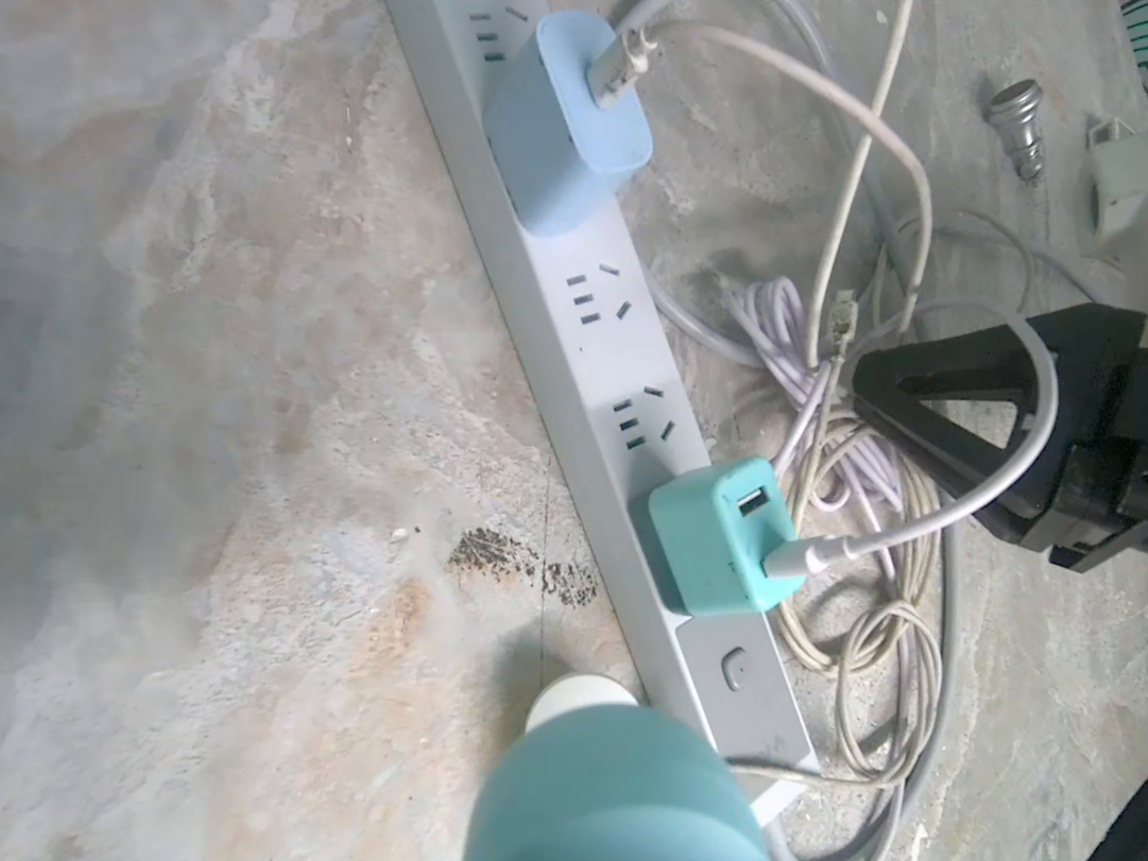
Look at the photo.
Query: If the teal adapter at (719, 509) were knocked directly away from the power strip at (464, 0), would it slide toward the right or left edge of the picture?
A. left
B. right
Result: B.
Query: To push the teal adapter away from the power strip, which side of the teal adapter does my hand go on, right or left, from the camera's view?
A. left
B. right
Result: A.
